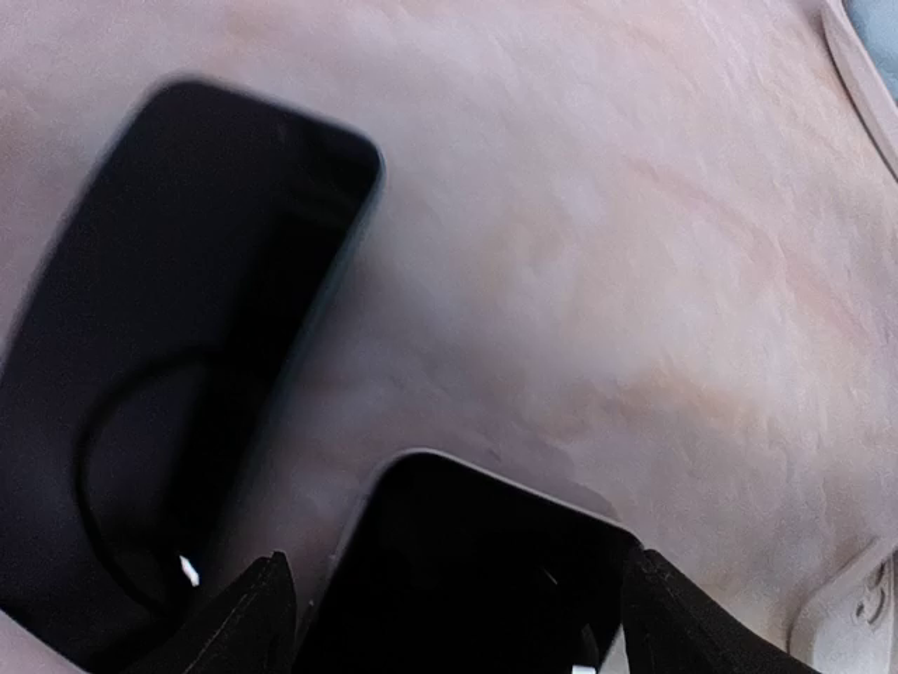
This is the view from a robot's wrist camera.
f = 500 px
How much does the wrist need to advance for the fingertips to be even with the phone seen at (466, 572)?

approx. 0.009 meters

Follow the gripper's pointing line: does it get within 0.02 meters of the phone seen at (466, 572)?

yep

